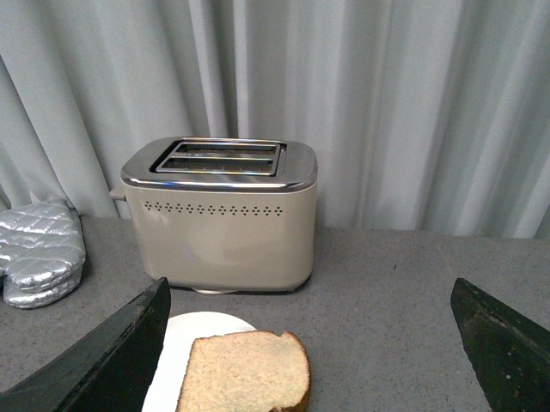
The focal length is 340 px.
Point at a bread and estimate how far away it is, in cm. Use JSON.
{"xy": [250, 372], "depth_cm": 35.8}
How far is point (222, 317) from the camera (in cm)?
43.7
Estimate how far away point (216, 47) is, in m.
0.526
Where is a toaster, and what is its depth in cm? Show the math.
Pixel: (219, 215)
Edges: (131, 213), (314, 217)
Size in the image = sqrt((314 - 131)^2 + (217 - 213)^2) = 183 px
Actual size ≈ 23.4 cm
Depth = focal length * actual size / size in the image = 340 * 23.4 / 183 = 43.5 cm
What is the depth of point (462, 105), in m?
0.554
